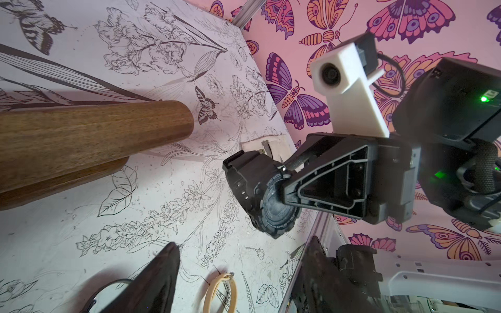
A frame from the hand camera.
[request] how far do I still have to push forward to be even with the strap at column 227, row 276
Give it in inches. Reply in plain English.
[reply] The gripper's remaining advance to be level with the strap at column 227, row 276 is 3.9 in.
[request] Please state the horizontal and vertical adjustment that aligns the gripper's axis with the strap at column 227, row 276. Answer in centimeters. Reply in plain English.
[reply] The in-plane displacement from the gripper axis to the strap at column 227, row 276 amounts to 2.3 cm to the left and 19.3 cm down.
